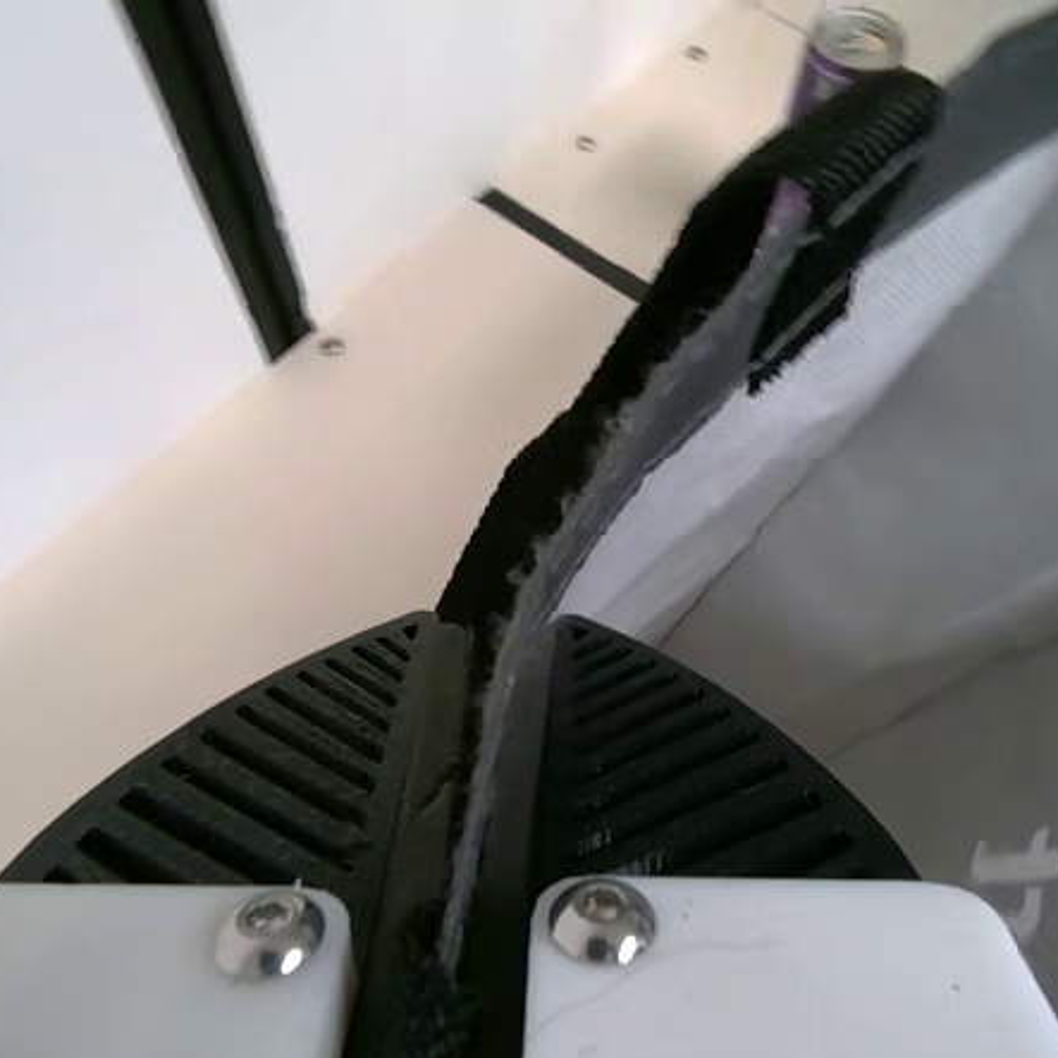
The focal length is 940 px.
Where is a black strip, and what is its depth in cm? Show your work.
Pixel: (220, 192)
Opposite edges: (193, 182), (255, 157)
Size in pixels = sqrt((255 - 193)**2 + (182 - 157)**2) = 67 px
True size ~ 3.5 cm
Depth = focal length * true size / size in pixels = 940 * 3.5 / 67 = 49.1 cm
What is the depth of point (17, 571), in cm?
53.6
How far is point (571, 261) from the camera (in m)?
0.641
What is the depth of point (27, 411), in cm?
47.5
